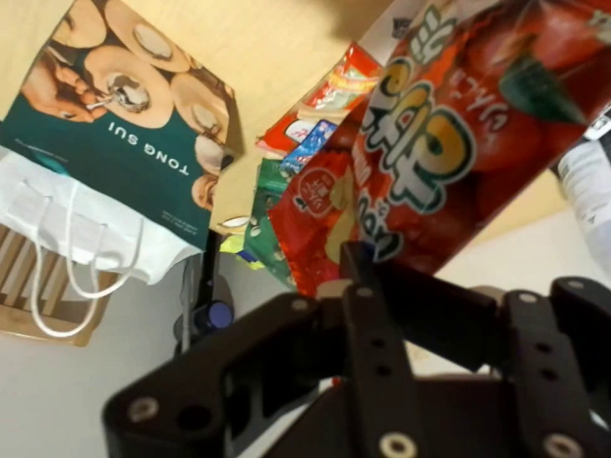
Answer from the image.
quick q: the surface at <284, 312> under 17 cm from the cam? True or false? true
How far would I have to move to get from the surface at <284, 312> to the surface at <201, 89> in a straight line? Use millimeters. 525
